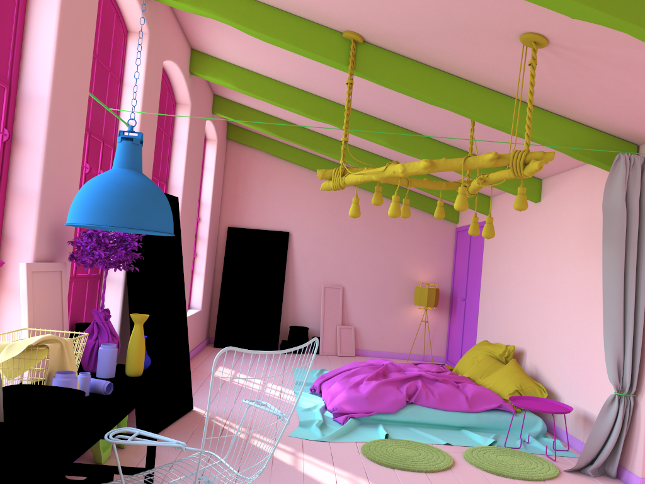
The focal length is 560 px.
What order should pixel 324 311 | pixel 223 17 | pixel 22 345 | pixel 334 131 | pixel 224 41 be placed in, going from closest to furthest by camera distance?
pixel 22 345 < pixel 223 17 < pixel 224 41 < pixel 334 131 < pixel 324 311

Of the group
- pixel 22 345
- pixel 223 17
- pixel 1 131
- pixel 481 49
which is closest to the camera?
pixel 22 345

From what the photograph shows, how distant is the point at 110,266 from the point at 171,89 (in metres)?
3.93

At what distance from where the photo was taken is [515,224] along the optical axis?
305 inches

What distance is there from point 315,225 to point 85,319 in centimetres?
618

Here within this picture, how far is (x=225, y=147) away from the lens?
34.3 feet

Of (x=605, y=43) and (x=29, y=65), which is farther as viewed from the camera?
(x=605, y=43)

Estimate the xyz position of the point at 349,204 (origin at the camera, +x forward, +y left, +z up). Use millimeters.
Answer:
(10588, -507, 833)

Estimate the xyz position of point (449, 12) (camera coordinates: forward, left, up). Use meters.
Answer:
(3.97, -0.90, 1.67)

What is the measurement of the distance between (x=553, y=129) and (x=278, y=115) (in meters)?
4.60

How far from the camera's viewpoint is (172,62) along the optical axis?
6073 millimetres

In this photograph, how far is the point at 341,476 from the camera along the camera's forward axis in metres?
4.32

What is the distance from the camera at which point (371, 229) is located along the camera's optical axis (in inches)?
417

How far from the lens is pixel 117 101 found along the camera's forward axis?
16.5 ft

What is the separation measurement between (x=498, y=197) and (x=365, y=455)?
16.6ft

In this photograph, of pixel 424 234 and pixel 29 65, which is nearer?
pixel 29 65

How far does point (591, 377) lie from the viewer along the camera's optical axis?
545 cm

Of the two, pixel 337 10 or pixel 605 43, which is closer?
pixel 605 43

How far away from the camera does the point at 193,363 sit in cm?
828

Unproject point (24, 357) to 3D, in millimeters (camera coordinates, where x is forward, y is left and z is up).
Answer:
(2658, 1419, -516)

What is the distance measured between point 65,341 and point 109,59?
2.94m

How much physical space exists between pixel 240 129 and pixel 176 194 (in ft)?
12.0

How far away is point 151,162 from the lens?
18.2 feet
